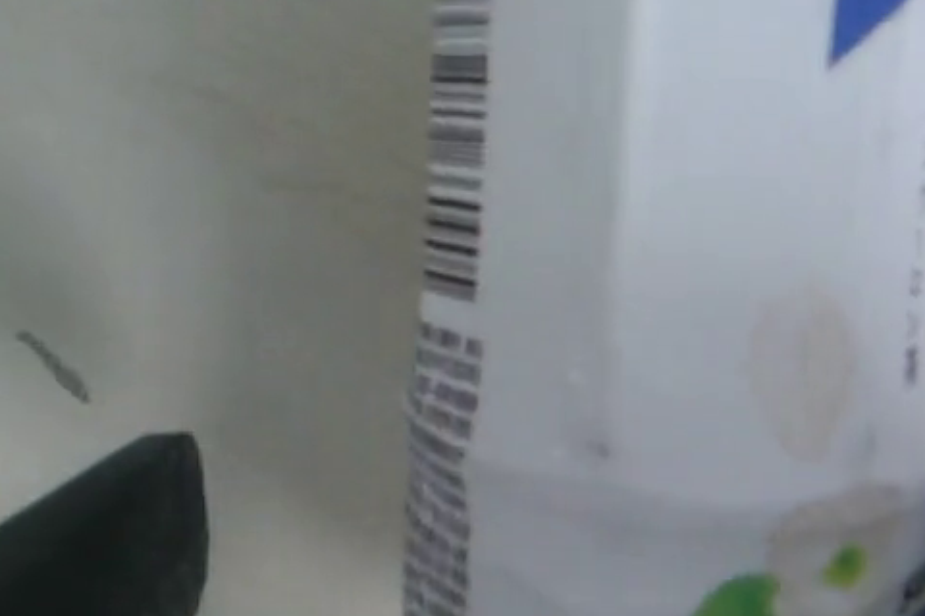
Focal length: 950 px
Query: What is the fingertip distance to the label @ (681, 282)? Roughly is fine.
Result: 5 centimetres.
